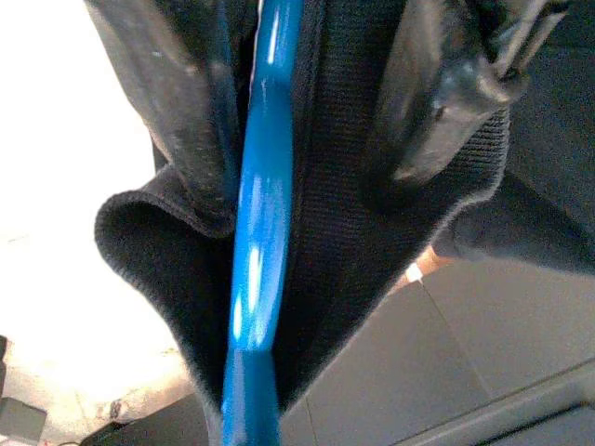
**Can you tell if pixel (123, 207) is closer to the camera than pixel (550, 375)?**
Yep

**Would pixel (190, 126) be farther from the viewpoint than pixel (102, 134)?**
Nope

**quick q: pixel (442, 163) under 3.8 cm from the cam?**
Nope

